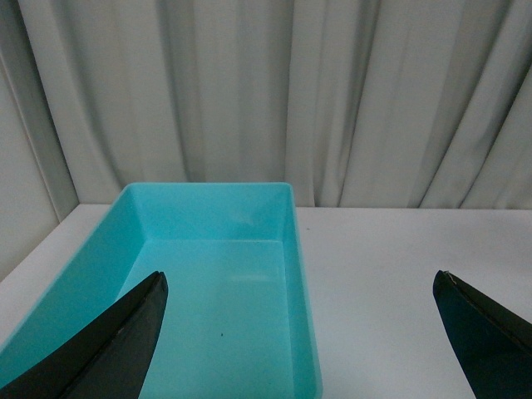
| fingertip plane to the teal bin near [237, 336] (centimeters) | 17.3 |
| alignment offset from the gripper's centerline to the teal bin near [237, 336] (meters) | left: 0.041 / down: 0.248 |
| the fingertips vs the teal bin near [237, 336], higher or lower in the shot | higher |
